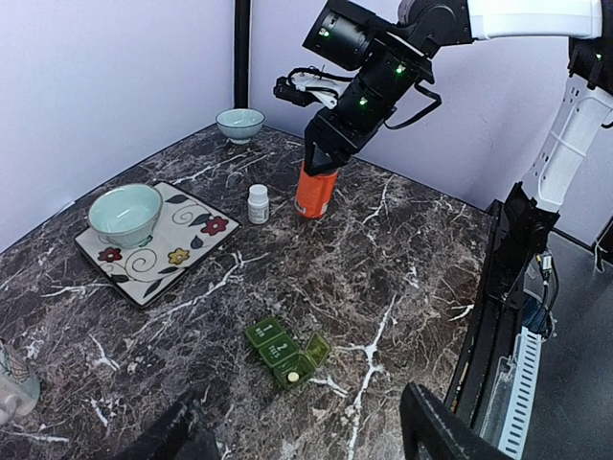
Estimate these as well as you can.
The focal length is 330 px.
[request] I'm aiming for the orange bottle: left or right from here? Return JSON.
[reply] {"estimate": "right"}
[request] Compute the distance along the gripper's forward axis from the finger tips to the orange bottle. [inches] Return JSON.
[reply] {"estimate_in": 15.5}
